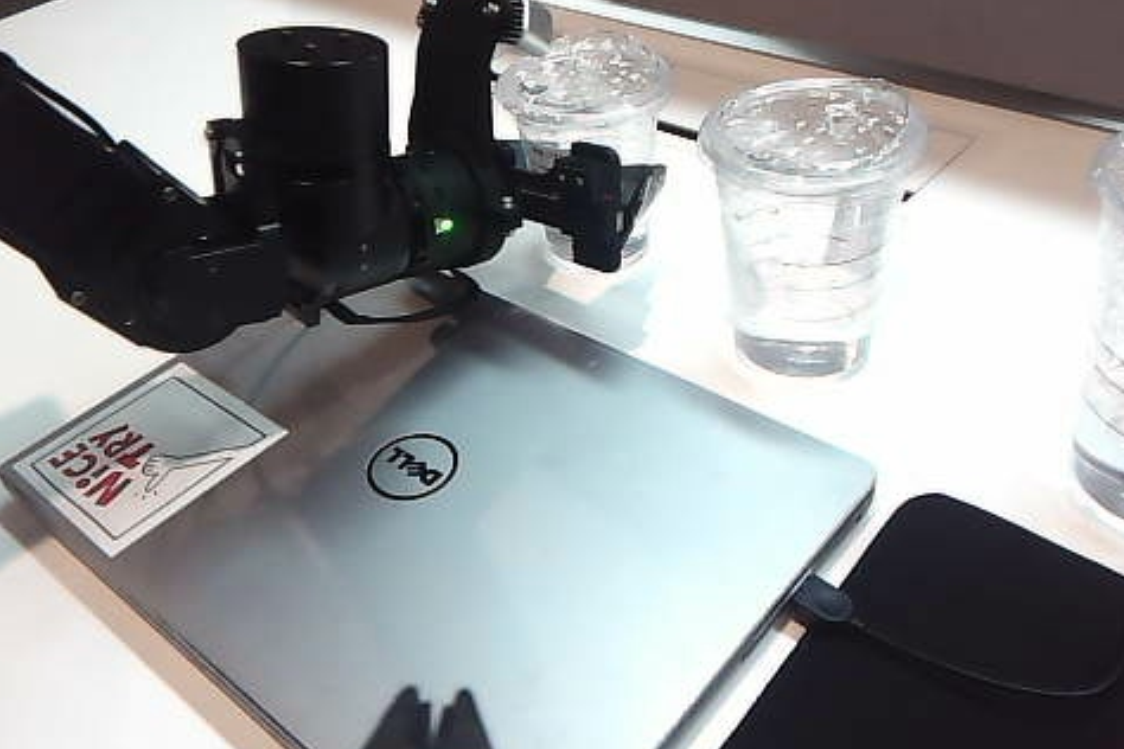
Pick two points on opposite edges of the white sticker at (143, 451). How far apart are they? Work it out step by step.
True size ≈ 9.4 cm
Edge pixels: (54, 514), (229, 392)
Size in the image = √((229 - 54)² + (514 - 392)²) = 213 px
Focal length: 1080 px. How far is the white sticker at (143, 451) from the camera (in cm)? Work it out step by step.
Distance from the camera = focal length × true size / size in the image = 1080 × 9.4 / 213 = 47.7 cm
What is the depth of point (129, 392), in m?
0.536
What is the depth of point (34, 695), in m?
0.417
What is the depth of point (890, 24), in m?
0.740
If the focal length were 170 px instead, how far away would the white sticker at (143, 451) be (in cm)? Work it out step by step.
Distance from the camera = focal length × true size / size in the image = 170 × 9.4 / 213 = 7.5 cm
